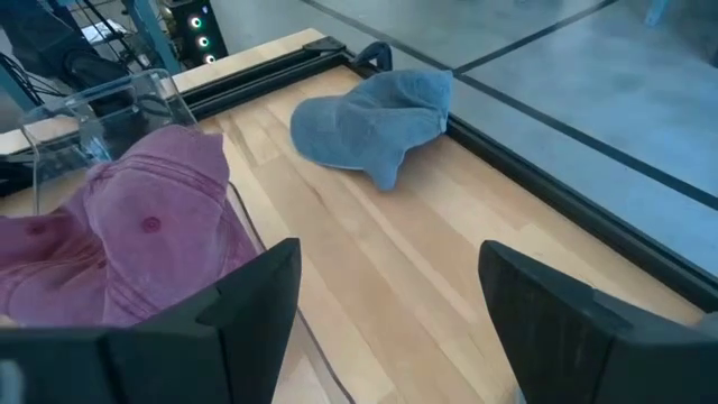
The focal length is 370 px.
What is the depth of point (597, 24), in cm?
248.9
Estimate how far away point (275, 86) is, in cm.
60.7
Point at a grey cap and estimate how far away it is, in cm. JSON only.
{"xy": [357, 129], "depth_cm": 41.3}
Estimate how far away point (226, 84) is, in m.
0.606
